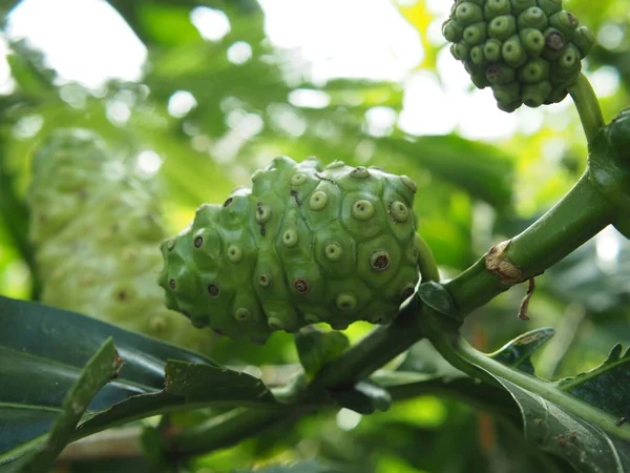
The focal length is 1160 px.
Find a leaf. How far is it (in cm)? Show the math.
Position in the image: (185, 394)
Opposite edges: (78, 428), (260, 382)
Size in pixels = √((260 − 78)² + (428 − 382)²) = 188 px
True size ≈ 5.5 cm
Depth = focal length × true size / size in pixels = 1160 × 5.5 / 188 = 33.9 cm
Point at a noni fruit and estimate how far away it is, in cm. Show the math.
Position in the image: (296, 251)
Opposite edges: (160, 283), (414, 224)
Size in pixels = √((414 − 160)² + (283 − 224)²) = 261 px
True size ≈ 7.5 cm
Depth = focal length × true size / size in pixels = 1160 × 7.5 / 261 = 33.3 cm
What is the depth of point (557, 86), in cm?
31.8
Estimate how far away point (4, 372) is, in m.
0.339
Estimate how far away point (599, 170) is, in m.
0.311
